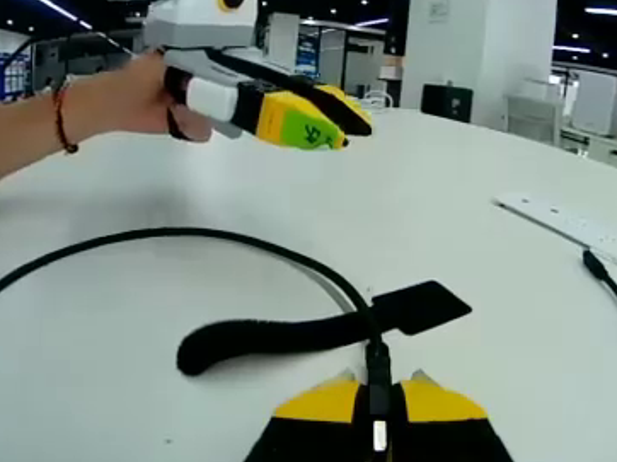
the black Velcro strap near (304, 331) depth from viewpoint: 0.153 meters
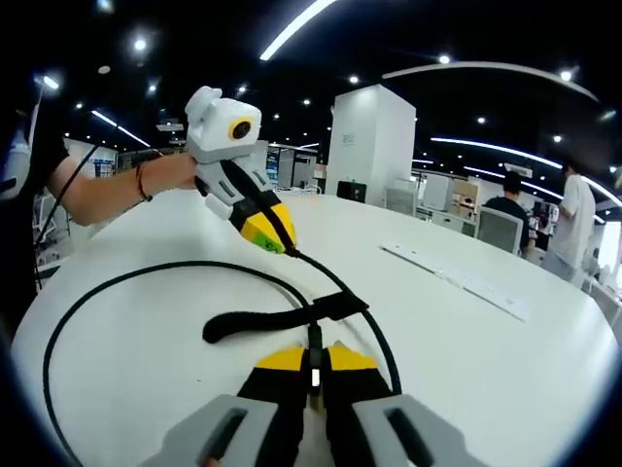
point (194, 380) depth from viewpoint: 0.084 meters
